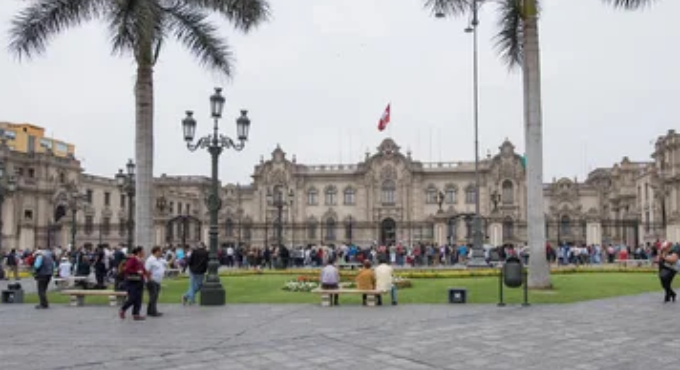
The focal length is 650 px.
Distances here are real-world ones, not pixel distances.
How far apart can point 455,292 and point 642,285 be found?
7985mm

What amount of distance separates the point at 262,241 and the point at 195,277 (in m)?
45.0

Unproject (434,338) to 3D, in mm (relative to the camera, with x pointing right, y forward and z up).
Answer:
(1383, 9500, -2229)

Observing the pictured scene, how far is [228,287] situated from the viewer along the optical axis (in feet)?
68.0

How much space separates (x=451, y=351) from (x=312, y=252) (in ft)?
88.1

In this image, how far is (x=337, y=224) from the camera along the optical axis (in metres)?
61.0

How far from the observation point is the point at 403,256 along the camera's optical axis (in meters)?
37.3

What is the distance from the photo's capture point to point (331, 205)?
65893 mm

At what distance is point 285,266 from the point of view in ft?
110

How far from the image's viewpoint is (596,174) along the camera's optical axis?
72649mm

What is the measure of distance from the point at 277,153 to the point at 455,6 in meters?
48.6

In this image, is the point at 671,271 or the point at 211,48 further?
the point at 211,48

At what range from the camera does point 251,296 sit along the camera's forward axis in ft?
56.2

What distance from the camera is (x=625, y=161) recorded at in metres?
74.5

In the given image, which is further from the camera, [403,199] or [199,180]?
[199,180]

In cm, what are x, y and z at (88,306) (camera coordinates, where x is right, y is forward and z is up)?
(-587, 1584, -283)

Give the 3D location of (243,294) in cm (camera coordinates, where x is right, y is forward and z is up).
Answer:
(-256, 1782, -293)

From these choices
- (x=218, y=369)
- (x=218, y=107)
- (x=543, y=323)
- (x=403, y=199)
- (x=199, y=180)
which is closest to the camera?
(x=218, y=369)

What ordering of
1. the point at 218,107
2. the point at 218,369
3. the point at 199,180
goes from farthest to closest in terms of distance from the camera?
the point at 199,180
the point at 218,107
the point at 218,369

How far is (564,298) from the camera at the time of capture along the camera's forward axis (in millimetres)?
14676

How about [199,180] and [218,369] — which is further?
[199,180]

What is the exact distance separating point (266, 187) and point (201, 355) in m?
56.5

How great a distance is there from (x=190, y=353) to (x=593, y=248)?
31.7 metres
